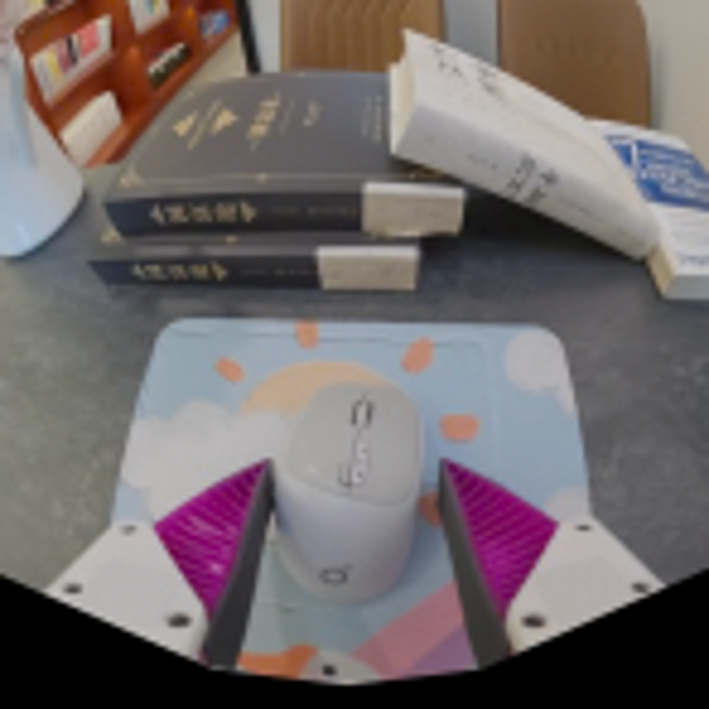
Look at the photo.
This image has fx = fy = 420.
Measured from the camera, the surface at (552, 325) is twenty-five centimetres away.
Between the surface at (176, 600) and the surface at (204, 253), the one more in the foreground is the surface at (176, 600).
The distance separating the surface at (552, 325) and the surface at (682, 253) is roughly thirteen centimetres.
The 3D distance between the surface at (455, 605) and the surface at (176, 600) comes to fourteen centimetres.
From the camera's viewpoint, the closer of the surface at (272, 16) and the surface at (359, 267) is the surface at (359, 267).
